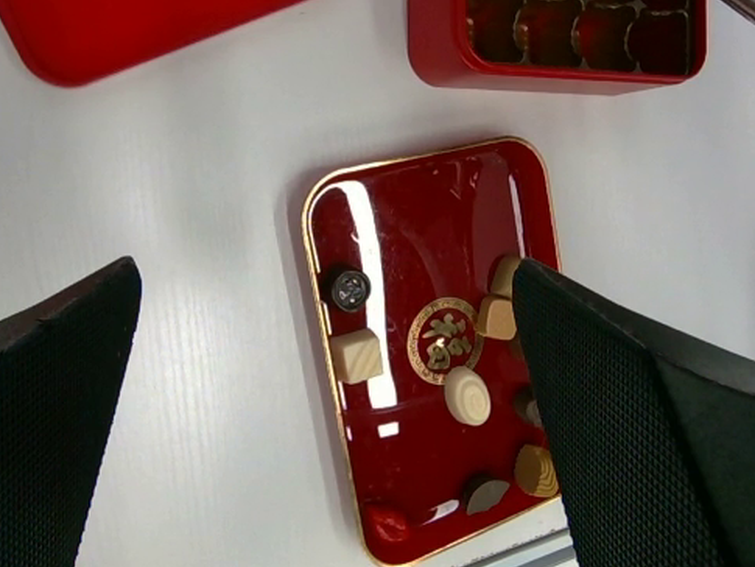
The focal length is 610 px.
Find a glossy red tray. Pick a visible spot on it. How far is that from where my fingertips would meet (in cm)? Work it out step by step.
Where the fingertips would meet: pixel (325, 277), depth ~ 14.9 cm
Glossy red tray: pixel (425, 223), depth ~ 37.9 cm
Forward = object depth - fingertip depth = 37.9 - 14.9 = 23.0 cm
Right of the fingertips ~ 5.7 cm
Down from the fingertips ~ -0.5 cm
Distance = sqrt(forward**2 + right**2 + down**2) = sqrt(23.0**2 + 5.7**2 + (-0.5)**2) = 23.7 cm
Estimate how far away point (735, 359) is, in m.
0.089
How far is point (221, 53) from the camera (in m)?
0.335
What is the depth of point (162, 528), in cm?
32.8
